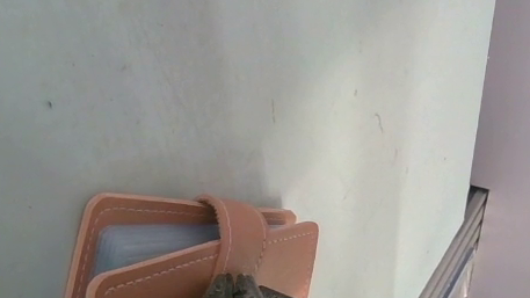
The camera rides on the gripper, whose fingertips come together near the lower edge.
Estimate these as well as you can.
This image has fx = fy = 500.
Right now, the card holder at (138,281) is 3 cm from the gripper tips.
